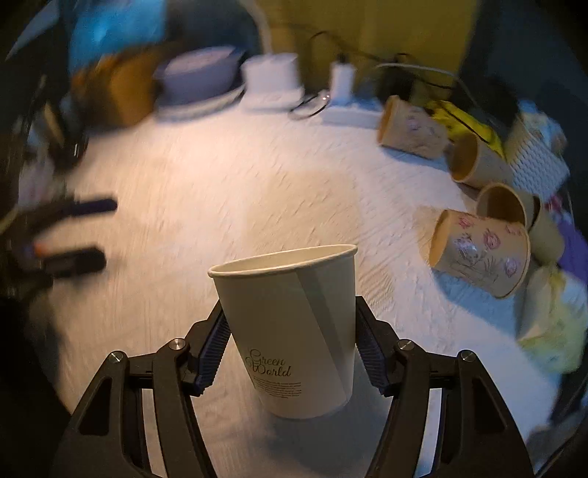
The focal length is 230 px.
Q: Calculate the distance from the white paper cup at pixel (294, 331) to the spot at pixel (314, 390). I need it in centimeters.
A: 3.5 centimeters.
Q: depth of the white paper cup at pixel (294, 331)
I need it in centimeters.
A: 7.7 centimeters.
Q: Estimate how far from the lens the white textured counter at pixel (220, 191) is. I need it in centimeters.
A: 22.7 centimeters.
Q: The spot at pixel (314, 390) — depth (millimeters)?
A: 83 millimeters.
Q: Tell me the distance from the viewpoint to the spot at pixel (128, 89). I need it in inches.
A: 10.0 inches.
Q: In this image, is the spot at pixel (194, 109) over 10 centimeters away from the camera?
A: Yep.
